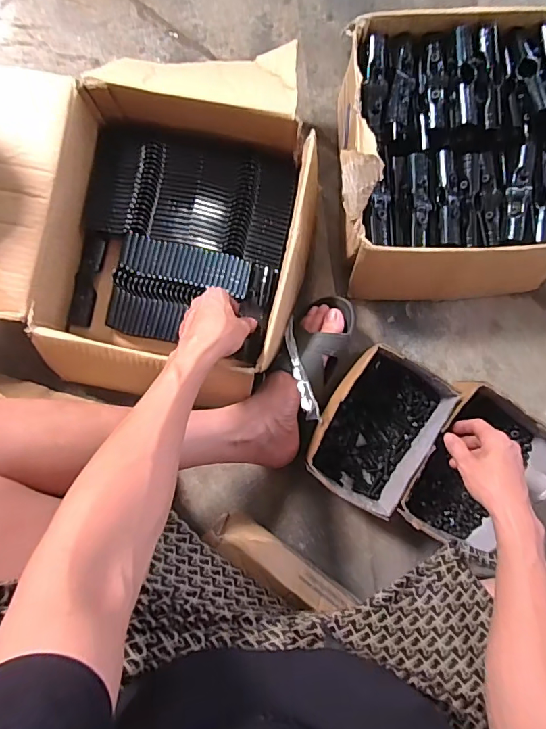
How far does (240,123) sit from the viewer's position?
600 mm

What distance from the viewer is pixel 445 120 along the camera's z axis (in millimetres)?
605

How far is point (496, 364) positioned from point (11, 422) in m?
0.63

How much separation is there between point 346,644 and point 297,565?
0.487ft

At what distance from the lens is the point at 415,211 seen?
1.996 feet

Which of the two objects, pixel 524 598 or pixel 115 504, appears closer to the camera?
pixel 115 504

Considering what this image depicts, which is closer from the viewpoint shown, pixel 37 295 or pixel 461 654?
pixel 461 654

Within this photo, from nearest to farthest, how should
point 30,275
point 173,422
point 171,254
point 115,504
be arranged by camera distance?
point 115,504 → point 173,422 → point 30,275 → point 171,254

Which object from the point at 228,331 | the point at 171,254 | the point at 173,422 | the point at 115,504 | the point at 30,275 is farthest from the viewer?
the point at 171,254

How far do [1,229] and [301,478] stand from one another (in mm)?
501

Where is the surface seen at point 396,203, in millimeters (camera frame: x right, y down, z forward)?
(169, -219, 622)

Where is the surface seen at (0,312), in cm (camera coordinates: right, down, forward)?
(-31.3, -6.0, 56.1)

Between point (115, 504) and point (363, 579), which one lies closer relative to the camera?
point (115, 504)

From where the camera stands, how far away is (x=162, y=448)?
0.40 m

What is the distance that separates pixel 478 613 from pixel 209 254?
0.54 meters

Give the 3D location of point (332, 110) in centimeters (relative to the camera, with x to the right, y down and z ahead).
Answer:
(9.3, -38.7, 70.6)

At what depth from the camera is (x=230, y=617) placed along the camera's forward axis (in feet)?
1.45

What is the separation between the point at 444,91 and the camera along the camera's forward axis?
603mm

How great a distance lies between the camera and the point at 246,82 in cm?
61.2

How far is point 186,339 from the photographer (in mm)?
501

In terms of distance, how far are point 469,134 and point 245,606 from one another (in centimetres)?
63.8

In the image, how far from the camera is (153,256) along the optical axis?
0.64 m

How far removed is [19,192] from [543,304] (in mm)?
740
